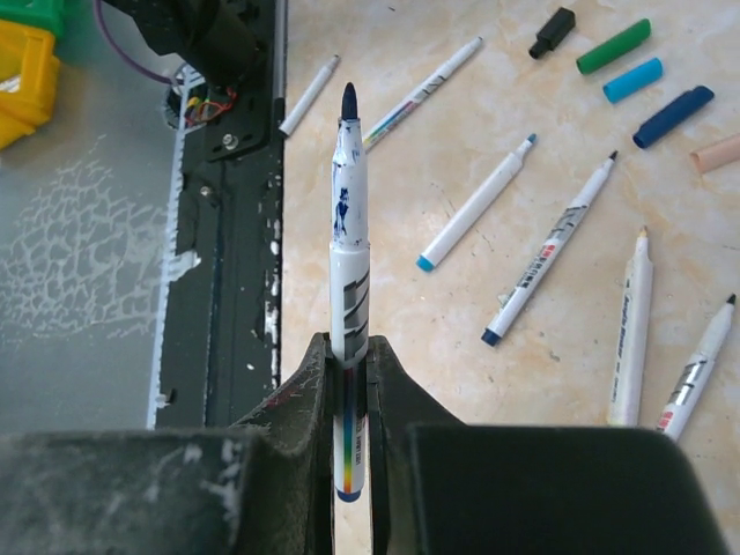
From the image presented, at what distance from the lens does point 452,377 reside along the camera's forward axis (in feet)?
0.903

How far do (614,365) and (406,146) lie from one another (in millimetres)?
202

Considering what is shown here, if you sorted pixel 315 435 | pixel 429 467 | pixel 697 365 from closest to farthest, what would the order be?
pixel 429 467
pixel 315 435
pixel 697 365

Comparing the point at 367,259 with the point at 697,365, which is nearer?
the point at 367,259

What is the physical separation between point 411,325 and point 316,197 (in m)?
0.135

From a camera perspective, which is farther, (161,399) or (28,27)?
(28,27)

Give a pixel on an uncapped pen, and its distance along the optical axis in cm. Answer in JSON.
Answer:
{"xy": [349, 220], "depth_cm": 10.3}

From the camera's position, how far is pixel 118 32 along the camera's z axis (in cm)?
57.5

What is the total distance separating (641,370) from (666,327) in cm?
2.8

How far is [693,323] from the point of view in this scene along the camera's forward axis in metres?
0.228

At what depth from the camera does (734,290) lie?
224mm

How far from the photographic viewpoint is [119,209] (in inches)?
18.33

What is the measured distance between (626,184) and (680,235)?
0.135 feet

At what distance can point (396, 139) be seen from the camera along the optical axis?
34.2cm

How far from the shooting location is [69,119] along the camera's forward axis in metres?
0.570

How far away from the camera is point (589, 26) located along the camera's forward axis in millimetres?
296

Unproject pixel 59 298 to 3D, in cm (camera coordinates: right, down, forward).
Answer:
(-32.6, 1.8, 47.1)

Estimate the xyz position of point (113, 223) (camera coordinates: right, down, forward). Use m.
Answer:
(-0.264, -0.059, 0.464)
